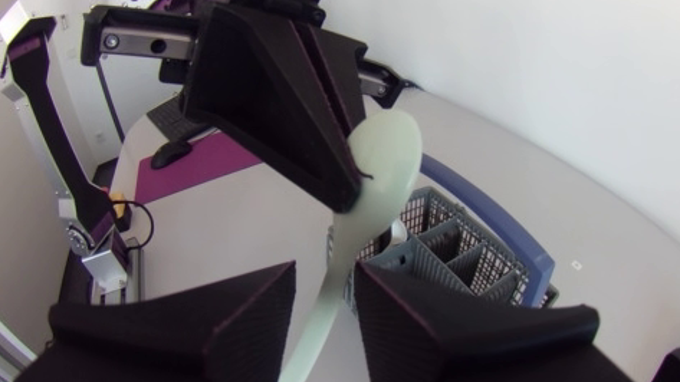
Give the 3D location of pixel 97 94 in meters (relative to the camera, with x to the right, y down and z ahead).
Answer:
(-2.004, -0.795, 2.072)

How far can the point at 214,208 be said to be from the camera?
1.983 feet

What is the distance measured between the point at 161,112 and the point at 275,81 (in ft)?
3.958

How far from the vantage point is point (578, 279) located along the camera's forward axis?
38.8 centimetres

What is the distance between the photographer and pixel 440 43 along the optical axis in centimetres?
88.6

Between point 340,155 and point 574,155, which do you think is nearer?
point 340,155

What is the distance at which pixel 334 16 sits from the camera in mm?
1382

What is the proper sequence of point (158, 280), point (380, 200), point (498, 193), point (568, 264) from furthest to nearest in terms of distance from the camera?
1. point (498, 193)
2. point (158, 280)
3. point (568, 264)
4. point (380, 200)

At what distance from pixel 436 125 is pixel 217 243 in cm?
60.3

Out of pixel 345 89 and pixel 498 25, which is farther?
pixel 498 25

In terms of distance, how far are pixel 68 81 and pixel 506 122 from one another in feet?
9.871

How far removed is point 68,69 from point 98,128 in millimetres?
607

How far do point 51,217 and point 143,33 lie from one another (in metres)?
2.099

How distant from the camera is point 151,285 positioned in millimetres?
451

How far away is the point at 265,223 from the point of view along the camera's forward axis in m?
0.560

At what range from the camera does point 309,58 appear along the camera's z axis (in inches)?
4.50

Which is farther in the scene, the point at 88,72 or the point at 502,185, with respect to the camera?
the point at 88,72

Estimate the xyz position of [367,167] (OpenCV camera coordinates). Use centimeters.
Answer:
(0.8, -0.7, 9.0)

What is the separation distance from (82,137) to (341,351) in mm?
2939

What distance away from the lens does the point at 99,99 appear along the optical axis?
6.915 feet

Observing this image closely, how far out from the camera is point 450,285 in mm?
305

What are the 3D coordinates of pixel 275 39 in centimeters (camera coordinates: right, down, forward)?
(-2.1, -5.1, 10.0)

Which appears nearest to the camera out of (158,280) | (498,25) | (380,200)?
(380,200)
